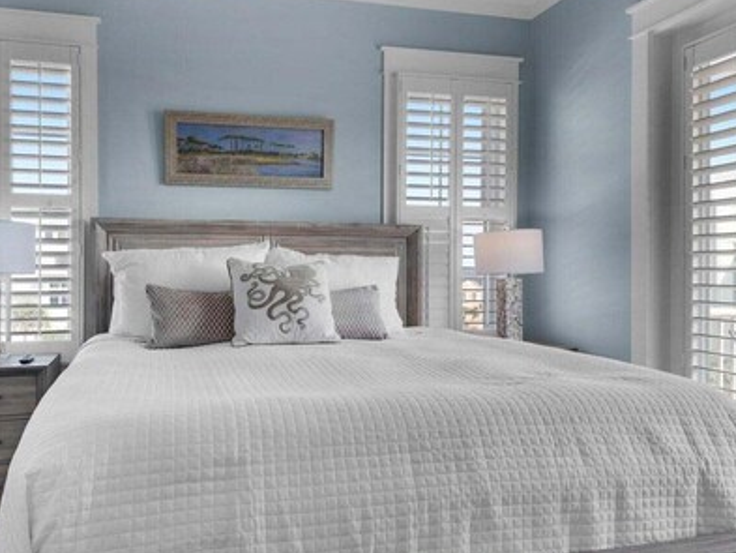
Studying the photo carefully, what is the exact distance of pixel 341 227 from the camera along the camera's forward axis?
3.46 m

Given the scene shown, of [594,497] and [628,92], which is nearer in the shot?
[594,497]

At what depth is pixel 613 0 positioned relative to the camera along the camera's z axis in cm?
337

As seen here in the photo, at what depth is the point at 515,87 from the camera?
13.1 feet

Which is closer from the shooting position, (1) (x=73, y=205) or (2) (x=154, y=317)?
(2) (x=154, y=317)

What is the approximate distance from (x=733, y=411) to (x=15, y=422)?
8.54ft

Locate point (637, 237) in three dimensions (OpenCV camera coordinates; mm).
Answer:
(1299, -198, 3218)

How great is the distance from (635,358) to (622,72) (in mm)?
1459

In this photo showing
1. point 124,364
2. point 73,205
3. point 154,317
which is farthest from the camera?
point 73,205

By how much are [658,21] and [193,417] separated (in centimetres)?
293

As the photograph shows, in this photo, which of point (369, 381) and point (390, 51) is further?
point (390, 51)

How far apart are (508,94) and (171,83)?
209 cm

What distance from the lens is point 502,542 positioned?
141cm

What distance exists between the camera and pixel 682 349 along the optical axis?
10.3 ft

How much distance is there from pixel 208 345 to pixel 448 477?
1.37 m

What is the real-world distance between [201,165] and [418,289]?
56.7 inches

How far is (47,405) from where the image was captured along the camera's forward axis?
1.43 metres

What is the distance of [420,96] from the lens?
3.72m

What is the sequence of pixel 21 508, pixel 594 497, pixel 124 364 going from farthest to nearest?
pixel 124 364 → pixel 594 497 → pixel 21 508

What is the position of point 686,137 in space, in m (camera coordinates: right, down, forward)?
(1.47, -0.66, 3.09)

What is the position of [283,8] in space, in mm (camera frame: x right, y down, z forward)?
(-492, -1544, 3426)

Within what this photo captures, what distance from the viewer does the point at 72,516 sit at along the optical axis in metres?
1.08

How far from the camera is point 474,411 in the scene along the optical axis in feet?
4.86
